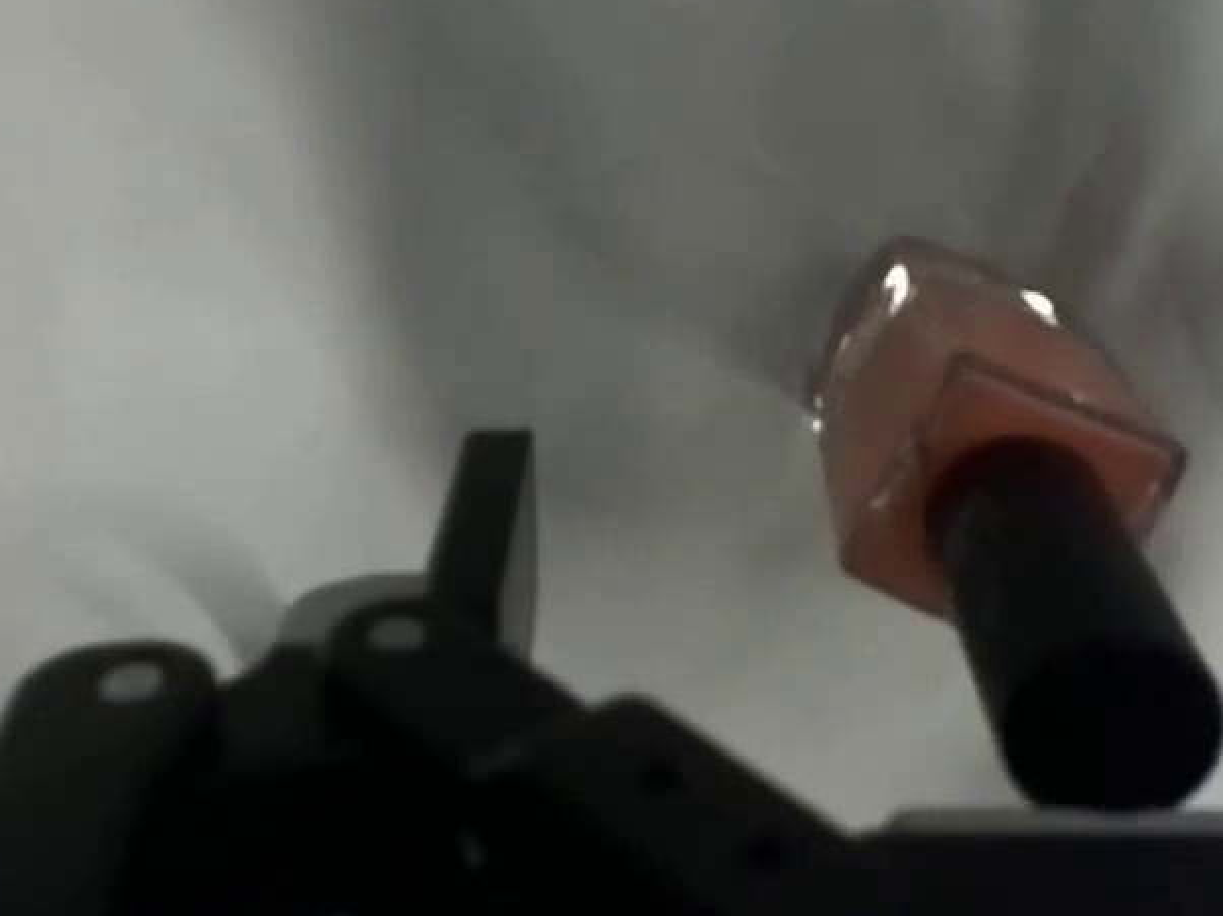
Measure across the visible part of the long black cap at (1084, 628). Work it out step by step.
True span ≈ 1.7 cm
Endpoints: (978, 687), (1161, 587)
Apparent span = sqrt((1161 - 978)^2 + (687 - 587)^2) = 209 px
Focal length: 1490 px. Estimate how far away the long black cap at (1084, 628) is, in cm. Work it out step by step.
Depth = focal length * true span / apparent span = 1490 * 1.7 / 209 = 12.1 cm
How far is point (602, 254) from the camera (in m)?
0.184
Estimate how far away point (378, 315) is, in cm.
18.8
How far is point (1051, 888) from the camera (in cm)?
9.0
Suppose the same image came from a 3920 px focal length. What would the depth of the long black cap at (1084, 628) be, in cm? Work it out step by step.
Depth = focal length * true span / apparent span = 3920 * 1.7 / 209 = 31.9 cm
